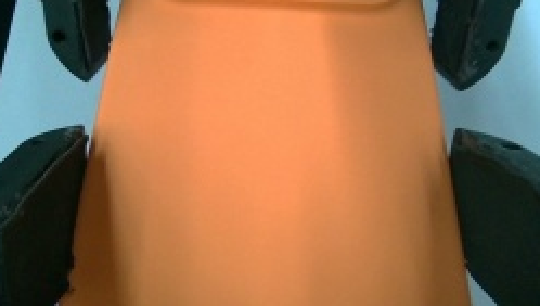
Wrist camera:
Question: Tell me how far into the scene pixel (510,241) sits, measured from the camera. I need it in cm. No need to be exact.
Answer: 7

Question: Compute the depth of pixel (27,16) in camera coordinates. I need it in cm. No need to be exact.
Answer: 21

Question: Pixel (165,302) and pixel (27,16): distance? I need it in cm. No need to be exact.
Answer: 19

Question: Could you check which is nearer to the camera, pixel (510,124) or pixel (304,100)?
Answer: pixel (304,100)

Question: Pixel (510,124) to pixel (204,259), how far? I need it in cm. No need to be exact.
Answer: 18

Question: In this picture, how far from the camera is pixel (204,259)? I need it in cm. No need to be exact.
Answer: 8

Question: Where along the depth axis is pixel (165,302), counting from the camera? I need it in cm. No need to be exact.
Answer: 7

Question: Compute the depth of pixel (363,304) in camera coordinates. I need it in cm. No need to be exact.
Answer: 8

